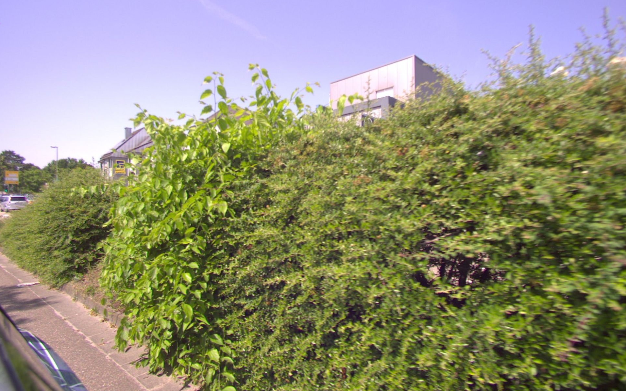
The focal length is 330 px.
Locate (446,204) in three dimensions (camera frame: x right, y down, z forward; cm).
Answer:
(58, 4, 143)

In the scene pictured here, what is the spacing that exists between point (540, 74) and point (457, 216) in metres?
1.01

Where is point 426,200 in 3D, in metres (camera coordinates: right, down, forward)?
(0.50, 0.02, 1.45)

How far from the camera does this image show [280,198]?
7.23 ft

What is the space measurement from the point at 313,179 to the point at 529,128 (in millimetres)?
1428

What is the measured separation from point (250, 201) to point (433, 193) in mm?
1357

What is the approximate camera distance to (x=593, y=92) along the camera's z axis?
1.34 metres

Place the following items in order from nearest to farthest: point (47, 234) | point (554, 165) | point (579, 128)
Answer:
point (554, 165) < point (579, 128) < point (47, 234)

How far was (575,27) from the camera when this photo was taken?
159 cm

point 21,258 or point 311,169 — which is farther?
point 21,258

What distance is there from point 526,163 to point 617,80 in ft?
1.53

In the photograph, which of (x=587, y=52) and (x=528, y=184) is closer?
(x=528, y=184)

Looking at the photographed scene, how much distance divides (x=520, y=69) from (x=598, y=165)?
2.42ft

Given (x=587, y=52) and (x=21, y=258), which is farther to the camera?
(x=21, y=258)

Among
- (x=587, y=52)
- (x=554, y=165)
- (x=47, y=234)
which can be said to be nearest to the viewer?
(x=554, y=165)

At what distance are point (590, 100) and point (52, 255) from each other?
24.4 feet

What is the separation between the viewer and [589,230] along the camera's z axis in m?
1.08

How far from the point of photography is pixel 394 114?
235cm

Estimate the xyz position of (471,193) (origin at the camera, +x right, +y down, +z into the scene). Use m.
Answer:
(0.67, -0.01, 1.38)

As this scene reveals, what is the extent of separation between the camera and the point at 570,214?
1.13 metres

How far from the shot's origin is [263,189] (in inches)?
95.0

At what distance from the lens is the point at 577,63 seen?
1473mm

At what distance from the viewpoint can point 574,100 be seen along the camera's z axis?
136 cm
